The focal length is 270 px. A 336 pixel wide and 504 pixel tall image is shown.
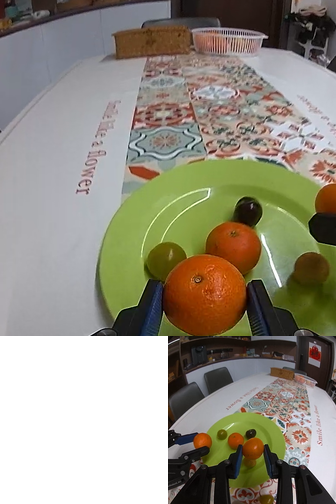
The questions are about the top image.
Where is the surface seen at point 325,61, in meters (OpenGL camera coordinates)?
(1.164, 0.895, -1.678)

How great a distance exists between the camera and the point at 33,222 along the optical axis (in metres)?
0.26

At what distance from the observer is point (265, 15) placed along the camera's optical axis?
1.97 meters

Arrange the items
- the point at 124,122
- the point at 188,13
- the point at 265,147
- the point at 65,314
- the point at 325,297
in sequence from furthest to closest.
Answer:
the point at 188,13, the point at 124,122, the point at 265,147, the point at 65,314, the point at 325,297

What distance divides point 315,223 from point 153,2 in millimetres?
1845

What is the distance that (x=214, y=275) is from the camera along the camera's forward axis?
4.09 inches

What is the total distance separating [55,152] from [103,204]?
0.523 feet

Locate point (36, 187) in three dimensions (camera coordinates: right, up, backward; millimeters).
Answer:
(-167, -18, -305)

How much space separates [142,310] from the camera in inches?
3.57

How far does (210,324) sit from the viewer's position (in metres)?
0.09

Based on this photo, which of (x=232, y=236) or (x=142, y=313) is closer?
(x=142, y=313)

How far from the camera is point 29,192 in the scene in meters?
0.30

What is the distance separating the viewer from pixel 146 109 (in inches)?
17.98

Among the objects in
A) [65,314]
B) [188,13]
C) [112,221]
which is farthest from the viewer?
[188,13]

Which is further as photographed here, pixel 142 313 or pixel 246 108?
pixel 246 108

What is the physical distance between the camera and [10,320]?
0.541 feet

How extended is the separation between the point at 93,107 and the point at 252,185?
0.36 metres

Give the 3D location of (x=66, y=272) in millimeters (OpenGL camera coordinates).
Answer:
(-89, -84, -202)

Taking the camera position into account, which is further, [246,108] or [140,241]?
[246,108]

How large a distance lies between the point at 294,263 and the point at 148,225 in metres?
0.12

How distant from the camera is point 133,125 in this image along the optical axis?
409mm

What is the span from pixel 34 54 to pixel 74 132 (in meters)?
1.47

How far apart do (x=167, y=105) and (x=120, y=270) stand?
0.34 metres
